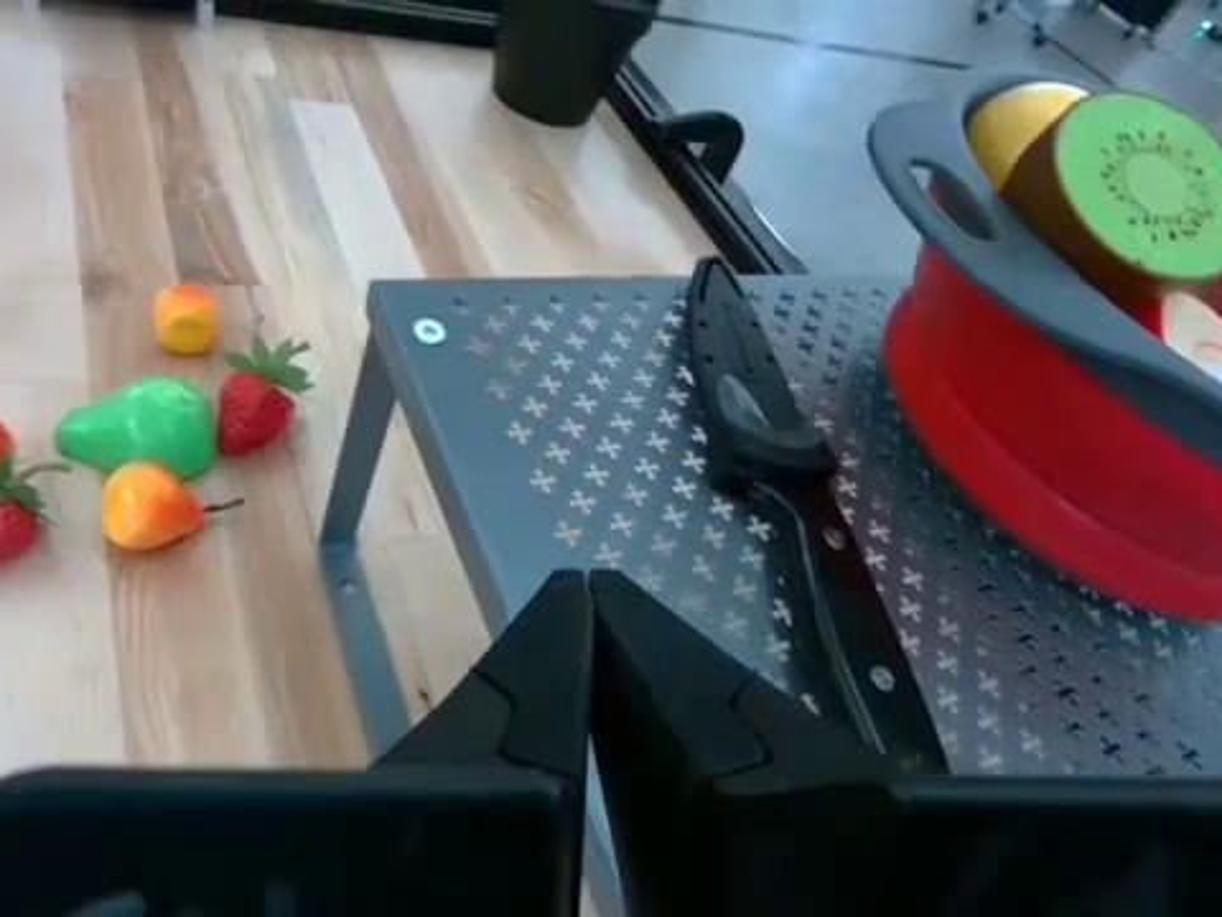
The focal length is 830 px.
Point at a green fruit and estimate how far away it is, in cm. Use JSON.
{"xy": [148, 421], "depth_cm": 32.7}
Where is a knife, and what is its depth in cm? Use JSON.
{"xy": [772, 467], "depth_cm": 21.4}
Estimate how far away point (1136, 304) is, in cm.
18.8
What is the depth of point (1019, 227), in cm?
18.8
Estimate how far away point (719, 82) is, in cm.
307.7
